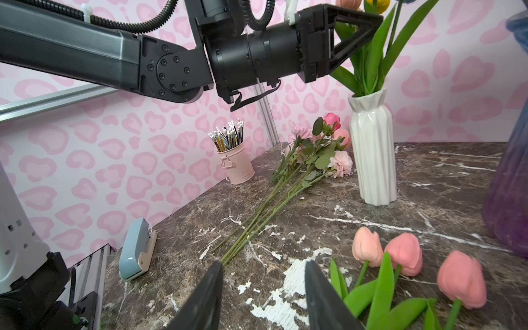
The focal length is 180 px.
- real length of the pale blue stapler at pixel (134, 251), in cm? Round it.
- 14 cm.
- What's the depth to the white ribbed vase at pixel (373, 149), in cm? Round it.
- 29 cm.
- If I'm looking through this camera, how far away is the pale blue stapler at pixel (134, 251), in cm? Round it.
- 39 cm.
